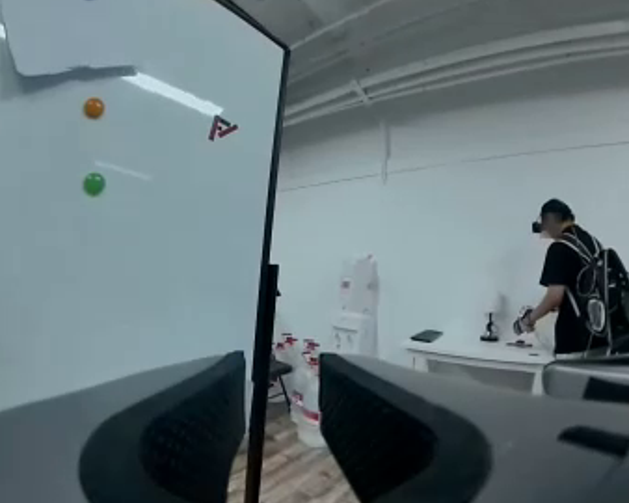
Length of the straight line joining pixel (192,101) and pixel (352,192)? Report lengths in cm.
roughly 262.1 centimetres
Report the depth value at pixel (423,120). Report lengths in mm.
It's roughly 2608 millimetres from the lens.
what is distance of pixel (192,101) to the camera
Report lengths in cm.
It's roughly 46.1 centimetres from the lens.
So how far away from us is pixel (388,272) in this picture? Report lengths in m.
It's 2.621 metres away.
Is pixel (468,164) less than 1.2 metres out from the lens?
No
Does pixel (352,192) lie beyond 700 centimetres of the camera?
No
